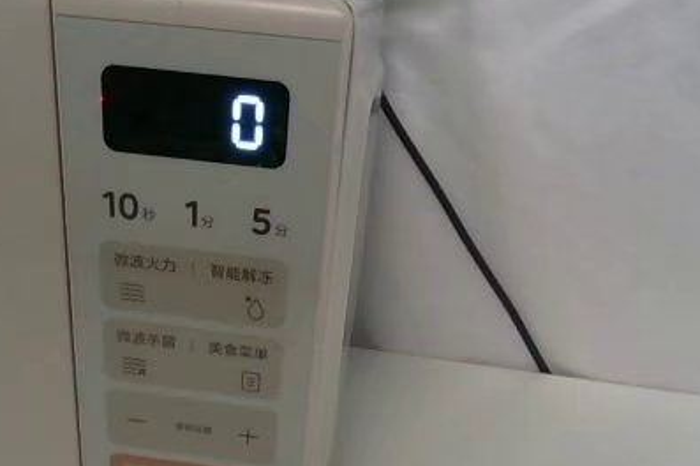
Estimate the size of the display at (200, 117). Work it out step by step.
Actual size ~ 5.2 cm
Edge pixels: (103, 107), (287, 126)
Size in pixels = sqrt((287 - 103)**2 + (126 - 107)**2) = 185 px
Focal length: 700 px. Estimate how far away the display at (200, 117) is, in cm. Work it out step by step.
Distance from the camera = focal length * actual size / size in pixels = 700 * 5.2 / 185 = 19.7 cm
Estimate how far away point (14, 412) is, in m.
0.24
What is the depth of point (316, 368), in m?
0.22
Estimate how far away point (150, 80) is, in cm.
18.9
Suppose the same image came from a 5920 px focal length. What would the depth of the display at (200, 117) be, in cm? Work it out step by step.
Distance from the camera = focal length * actual size / size in pixels = 5920 * 5.2 / 185 = 166.4 cm
